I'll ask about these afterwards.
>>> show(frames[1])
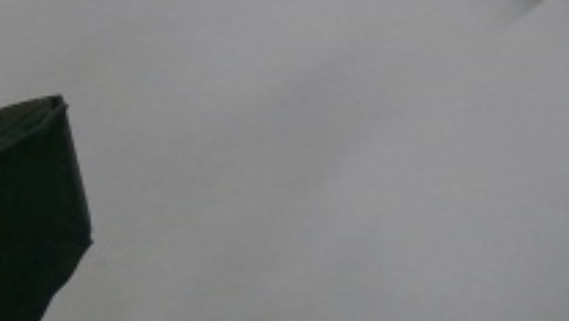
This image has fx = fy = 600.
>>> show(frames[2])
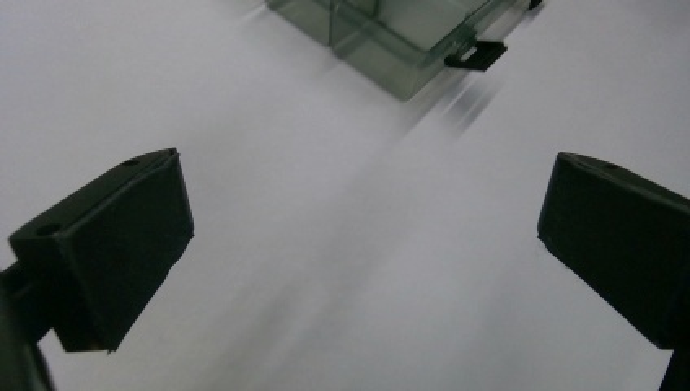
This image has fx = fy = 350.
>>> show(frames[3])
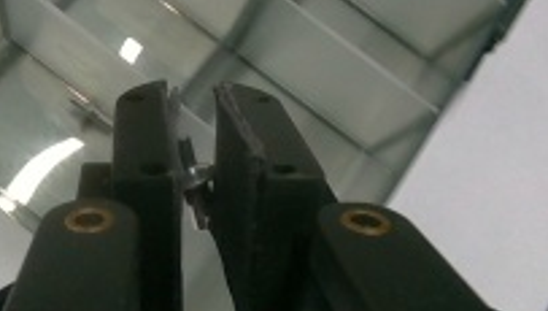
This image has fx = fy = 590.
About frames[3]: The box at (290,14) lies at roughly 19 centimeters from the camera.
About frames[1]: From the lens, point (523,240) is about 21 centimeters away.
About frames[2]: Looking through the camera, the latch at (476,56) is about 20 centimeters away.
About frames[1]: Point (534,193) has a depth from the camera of 22 centimeters.
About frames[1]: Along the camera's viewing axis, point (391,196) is 22 centimeters out.
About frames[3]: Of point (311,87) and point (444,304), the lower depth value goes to point (444,304).
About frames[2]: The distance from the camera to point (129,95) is 20 centimeters.
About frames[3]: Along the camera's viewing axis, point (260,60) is 22 centimeters out.
